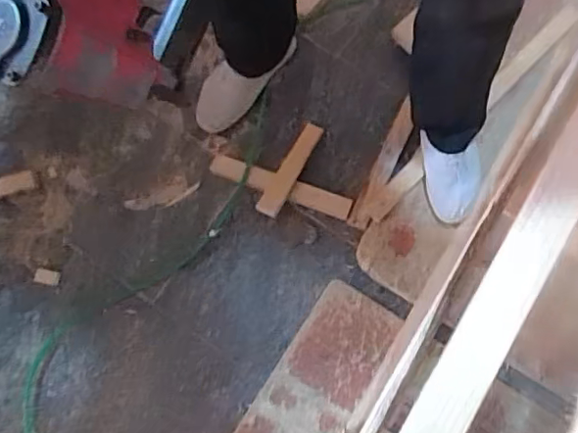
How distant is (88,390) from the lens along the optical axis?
0.987m

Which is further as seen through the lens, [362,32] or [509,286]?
[362,32]

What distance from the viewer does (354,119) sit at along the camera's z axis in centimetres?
107.2

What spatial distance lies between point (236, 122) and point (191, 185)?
145mm

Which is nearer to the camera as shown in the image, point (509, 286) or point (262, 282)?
point (509, 286)

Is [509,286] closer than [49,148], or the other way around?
[509,286]

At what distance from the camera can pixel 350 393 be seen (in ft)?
3.059

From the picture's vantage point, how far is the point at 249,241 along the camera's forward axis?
102.1cm

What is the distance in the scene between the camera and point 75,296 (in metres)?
1.020

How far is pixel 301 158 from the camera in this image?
3.429ft

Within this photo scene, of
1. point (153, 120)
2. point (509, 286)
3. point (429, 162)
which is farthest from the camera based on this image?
point (153, 120)

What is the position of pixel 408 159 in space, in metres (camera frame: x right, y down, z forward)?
(0.225, -0.105, 1.029)

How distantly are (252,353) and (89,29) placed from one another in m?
0.625

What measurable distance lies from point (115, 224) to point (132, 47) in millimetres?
546

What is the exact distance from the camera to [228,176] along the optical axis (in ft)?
3.429

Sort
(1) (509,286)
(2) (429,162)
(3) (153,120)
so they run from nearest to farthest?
(1) (509,286) → (2) (429,162) → (3) (153,120)

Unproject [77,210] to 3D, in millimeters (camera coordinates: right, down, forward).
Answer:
(-376, -8, 1045)

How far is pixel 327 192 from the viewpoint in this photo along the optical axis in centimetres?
102.7

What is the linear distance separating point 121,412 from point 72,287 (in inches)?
9.41

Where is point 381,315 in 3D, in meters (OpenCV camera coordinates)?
(0.166, 0.177, 0.963)

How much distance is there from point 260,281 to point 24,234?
426mm

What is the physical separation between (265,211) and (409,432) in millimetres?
663

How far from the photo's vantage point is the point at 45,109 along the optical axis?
42.76 inches
